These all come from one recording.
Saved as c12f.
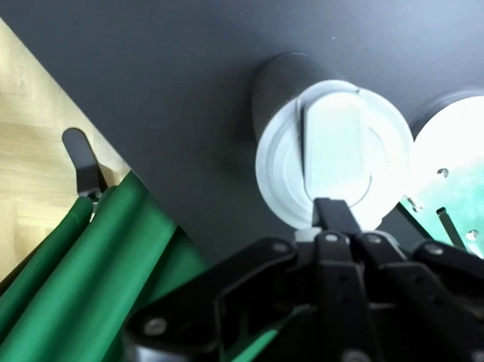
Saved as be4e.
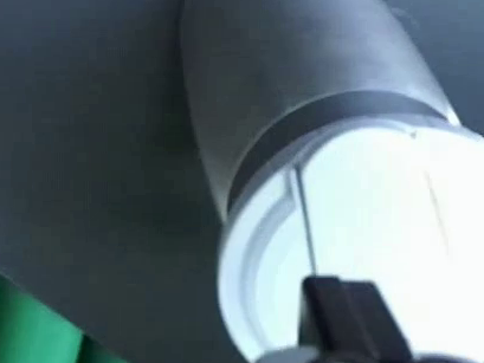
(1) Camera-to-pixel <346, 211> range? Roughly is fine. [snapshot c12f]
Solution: 15 cm
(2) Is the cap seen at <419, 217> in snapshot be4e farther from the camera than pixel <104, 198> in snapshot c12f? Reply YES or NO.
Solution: NO
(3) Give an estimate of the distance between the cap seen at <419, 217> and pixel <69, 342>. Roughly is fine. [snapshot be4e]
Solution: 64 cm
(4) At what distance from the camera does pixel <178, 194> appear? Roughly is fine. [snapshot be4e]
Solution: 48 cm
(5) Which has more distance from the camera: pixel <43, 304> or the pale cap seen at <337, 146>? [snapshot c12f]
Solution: pixel <43, 304>
